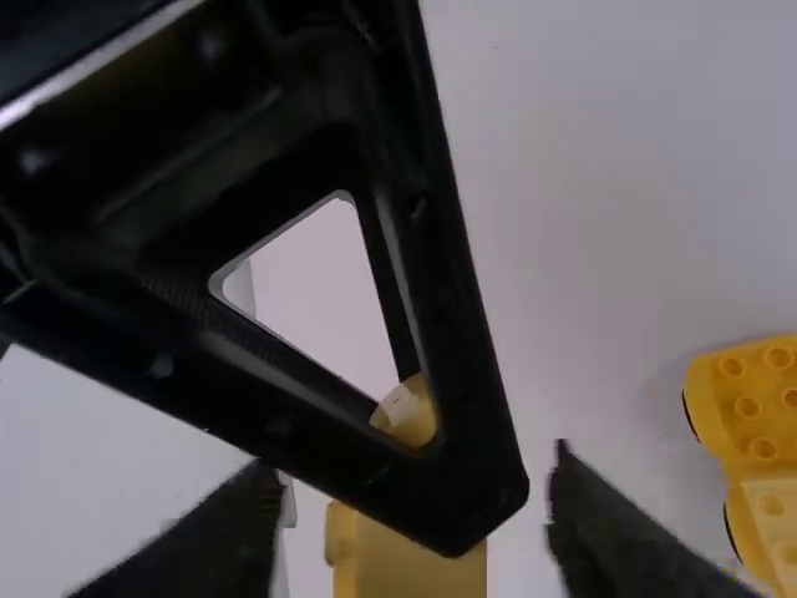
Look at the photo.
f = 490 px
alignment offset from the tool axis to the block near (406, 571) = left: 0.0 inches, then down: 0.4 inches
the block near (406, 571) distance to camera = 3.5 inches
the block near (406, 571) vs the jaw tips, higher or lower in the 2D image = lower
